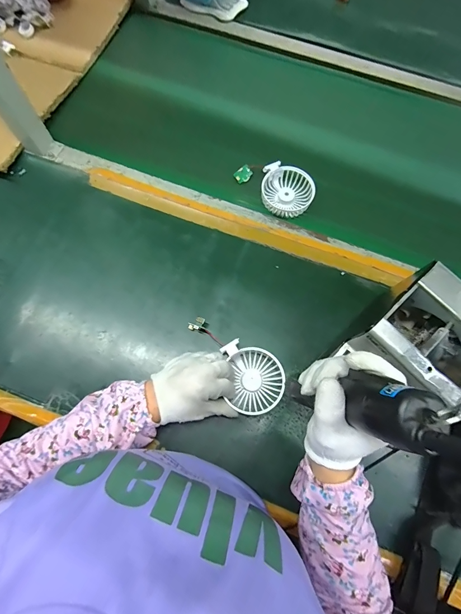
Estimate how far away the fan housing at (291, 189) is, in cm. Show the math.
Endpoints: (280, 161), (280, 217)
Physical size ≈ 9.7 cm
Size in the image = 217 − 161 = 56 px
Focal length ≈ 310 px
Distance from the camera = focal length × physical size / size in the image = 310 × 9.7 / 56 = 53.7 cm
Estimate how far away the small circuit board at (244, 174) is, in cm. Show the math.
Endpoints: (235, 181), (251, 169)
Physical size ≈ 3.5 cm
Size in the image = √((251 − 235)² + (181 − 169)²) = 20 px
Distance from the camera = focal length × physical size / size in the image = 310 × 3.5 / 20 = 54.2 cm
